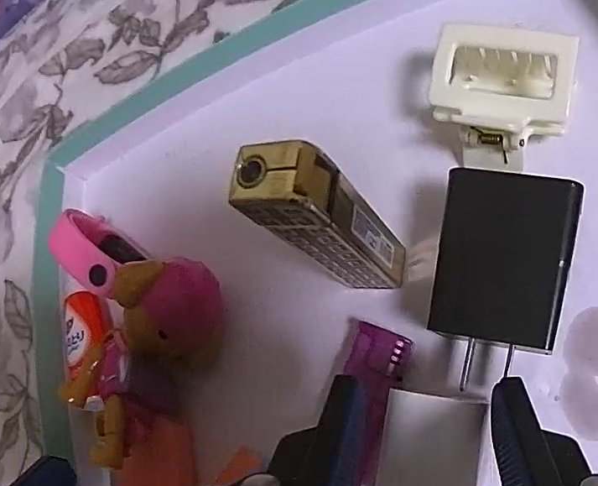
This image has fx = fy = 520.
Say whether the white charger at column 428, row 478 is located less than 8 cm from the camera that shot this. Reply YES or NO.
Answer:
NO
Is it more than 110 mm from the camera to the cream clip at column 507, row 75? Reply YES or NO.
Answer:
YES
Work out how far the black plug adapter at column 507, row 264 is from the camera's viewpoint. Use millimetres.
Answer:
The black plug adapter at column 507, row 264 sits about 135 mm away.
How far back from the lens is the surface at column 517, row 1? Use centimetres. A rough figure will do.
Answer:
Approximately 20 cm.
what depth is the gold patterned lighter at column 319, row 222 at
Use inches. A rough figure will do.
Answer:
It's roughly 5 in from the lens.
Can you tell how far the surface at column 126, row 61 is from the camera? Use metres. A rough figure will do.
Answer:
0.31 m from the camera.
